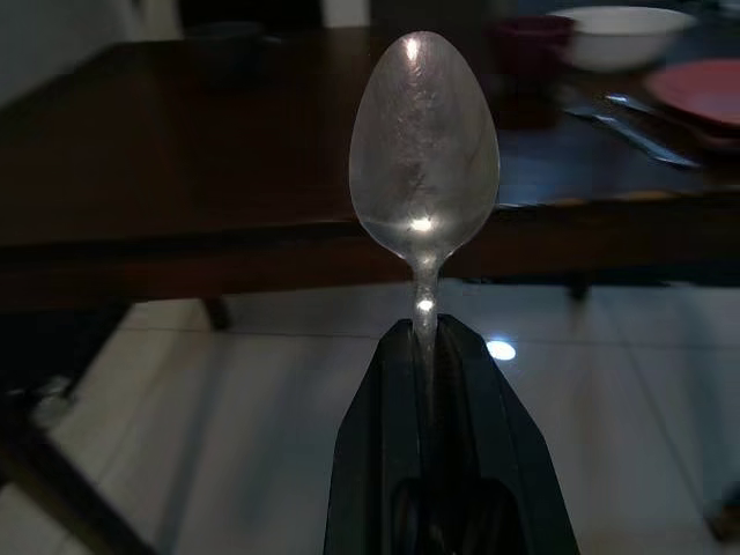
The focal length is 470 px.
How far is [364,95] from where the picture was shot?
0.128m

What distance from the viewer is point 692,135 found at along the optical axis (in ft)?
1.246

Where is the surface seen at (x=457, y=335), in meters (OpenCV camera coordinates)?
(0.018, 0.013, 0.095)

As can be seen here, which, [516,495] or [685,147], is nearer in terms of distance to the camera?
[516,495]

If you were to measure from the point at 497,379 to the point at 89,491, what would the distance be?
75.0 cm

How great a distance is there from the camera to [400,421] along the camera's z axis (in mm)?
74

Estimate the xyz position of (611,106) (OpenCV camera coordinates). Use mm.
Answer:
(225, -154, 435)

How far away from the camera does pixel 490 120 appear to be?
0.128m

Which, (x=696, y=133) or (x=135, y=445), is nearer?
(x=696, y=133)

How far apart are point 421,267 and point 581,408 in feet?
3.088

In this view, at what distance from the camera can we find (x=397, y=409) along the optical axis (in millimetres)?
76

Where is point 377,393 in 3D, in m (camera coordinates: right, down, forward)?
(0.001, 0.022, 0.082)

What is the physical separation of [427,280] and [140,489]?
97.0 centimetres

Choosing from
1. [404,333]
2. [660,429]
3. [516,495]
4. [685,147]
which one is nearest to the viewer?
[516,495]

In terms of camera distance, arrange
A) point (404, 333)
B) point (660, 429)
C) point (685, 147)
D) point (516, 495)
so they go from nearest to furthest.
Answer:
point (516, 495)
point (404, 333)
point (685, 147)
point (660, 429)

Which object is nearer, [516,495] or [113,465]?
[516,495]

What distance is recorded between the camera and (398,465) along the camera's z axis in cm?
6.7

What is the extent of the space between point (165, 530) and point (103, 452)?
25.2cm

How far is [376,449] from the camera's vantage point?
72mm

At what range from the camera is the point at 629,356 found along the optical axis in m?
1.025

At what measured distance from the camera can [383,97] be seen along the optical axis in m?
0.125

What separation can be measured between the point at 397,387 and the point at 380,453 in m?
0.013

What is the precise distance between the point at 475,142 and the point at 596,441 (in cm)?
91.7
